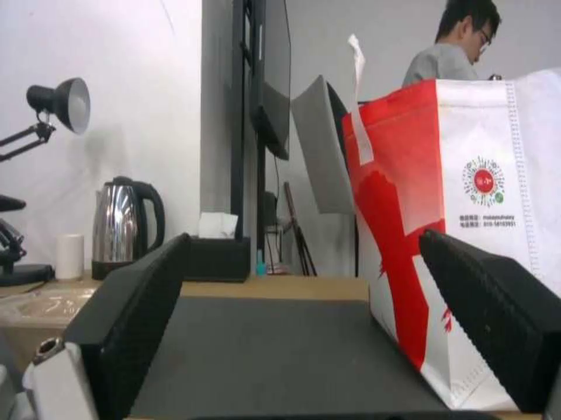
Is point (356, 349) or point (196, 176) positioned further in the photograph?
point (196, 176)

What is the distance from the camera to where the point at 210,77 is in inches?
41.01

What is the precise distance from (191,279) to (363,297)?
0.49 metres

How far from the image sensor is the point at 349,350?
0.45 meters

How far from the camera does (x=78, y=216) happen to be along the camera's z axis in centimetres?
101.8

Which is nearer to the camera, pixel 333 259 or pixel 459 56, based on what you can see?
pixel 459 56

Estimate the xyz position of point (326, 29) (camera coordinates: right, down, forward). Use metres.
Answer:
(0.513, -1.596, 3.313)

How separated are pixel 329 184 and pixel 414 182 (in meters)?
1.70

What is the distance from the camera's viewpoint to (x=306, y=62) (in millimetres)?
3367

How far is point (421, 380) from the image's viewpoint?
0.38m

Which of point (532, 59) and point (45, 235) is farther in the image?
point (532, 59)

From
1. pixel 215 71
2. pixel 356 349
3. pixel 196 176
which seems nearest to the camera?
pixel 356 349

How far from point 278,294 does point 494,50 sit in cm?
347.0

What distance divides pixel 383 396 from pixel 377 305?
5.41 inches

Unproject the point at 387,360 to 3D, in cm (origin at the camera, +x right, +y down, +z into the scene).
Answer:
(15.7, 16.5, 42.5)

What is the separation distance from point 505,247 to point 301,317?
36.7 centimetres

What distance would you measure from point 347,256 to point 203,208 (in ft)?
8.81

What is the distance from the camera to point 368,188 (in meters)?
0.40

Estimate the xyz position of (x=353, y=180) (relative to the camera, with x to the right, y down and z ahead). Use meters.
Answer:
(0.110, -0.037, 0.443)

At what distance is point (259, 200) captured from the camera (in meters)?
1.61

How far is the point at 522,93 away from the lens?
33.5 cm

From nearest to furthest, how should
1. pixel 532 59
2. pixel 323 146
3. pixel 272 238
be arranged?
1. pixel 323 146
2. pixel 272 238
3. pixel 532 59

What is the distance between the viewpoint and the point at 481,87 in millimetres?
342
